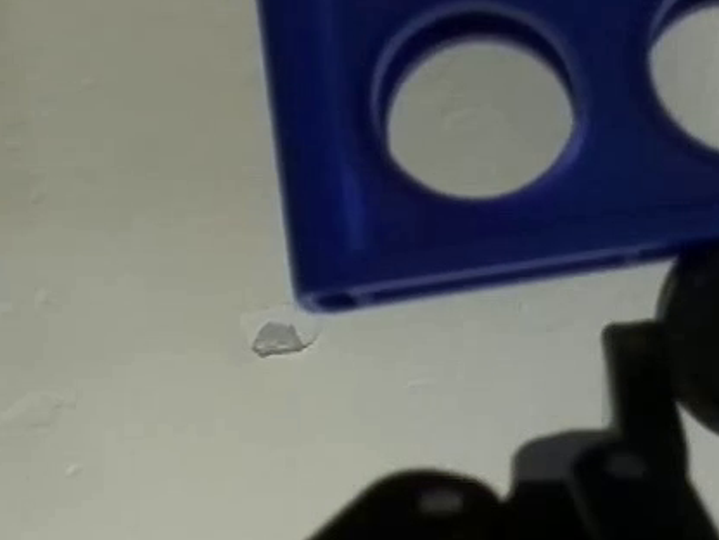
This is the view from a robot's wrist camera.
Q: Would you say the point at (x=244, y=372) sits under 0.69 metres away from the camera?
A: yes
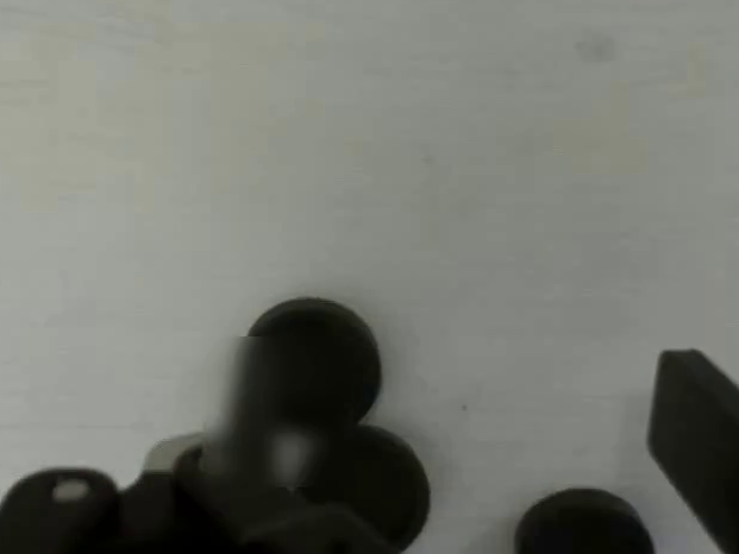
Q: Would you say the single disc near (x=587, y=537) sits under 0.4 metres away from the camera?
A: yes
